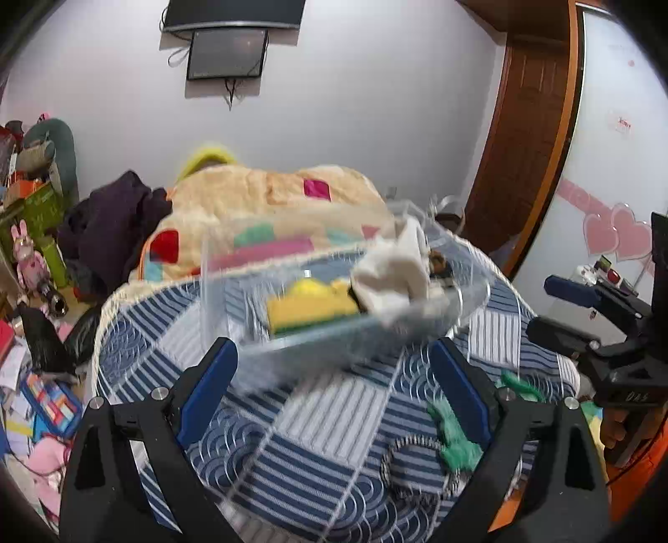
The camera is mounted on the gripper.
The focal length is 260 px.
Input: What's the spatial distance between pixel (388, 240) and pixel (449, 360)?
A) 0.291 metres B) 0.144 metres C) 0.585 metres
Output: B
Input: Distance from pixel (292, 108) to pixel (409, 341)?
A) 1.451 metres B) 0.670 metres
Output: A
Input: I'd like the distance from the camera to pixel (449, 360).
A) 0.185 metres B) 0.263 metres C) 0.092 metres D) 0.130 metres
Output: C
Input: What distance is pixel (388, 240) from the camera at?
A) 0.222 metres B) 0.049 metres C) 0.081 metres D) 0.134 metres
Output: A
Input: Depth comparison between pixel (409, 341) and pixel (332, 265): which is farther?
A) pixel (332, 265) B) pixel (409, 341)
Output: A
